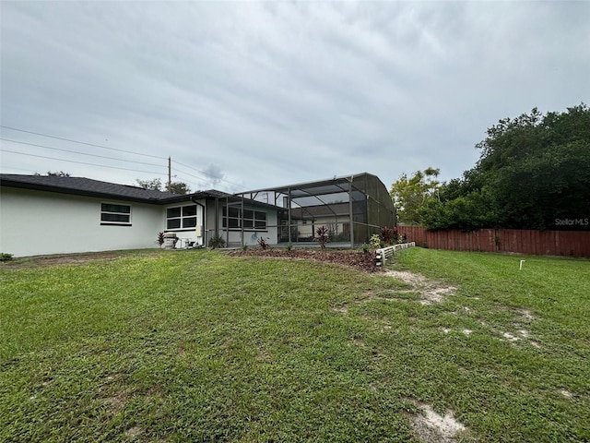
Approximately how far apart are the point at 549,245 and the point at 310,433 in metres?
16.6

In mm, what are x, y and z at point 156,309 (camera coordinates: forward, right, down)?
(3523, -1905, 1209)

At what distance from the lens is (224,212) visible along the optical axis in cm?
1256

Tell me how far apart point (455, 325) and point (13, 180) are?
1278 centimetres

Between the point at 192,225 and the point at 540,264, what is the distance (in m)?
13.3

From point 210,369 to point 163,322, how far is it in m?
1.27

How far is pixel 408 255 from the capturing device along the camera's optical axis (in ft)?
25.4

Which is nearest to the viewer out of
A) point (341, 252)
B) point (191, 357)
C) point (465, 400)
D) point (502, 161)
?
point (465, 400)

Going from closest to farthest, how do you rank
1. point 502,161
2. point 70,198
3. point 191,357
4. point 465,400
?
1. point 465,400
2. point 191,357
3. point 70,198
4. point 502,161

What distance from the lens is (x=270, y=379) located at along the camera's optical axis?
204cm

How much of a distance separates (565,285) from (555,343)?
10.5 ft

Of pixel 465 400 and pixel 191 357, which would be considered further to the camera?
pixel 191 357

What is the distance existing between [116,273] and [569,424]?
6899 mm

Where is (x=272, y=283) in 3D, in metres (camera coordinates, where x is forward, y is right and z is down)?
(4.48, -0.39, 1.09)

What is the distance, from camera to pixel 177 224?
1278cm

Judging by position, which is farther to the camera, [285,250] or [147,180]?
[147,180]

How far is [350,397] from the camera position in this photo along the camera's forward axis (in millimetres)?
1832

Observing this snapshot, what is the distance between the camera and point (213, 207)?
481 inches

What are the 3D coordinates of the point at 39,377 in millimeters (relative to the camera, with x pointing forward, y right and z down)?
(2115, -2108, 1288)

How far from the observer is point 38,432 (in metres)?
1.62

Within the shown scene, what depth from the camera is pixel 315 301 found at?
366 centimetres

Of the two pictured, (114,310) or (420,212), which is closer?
(114,310)

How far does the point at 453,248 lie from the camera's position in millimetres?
14688
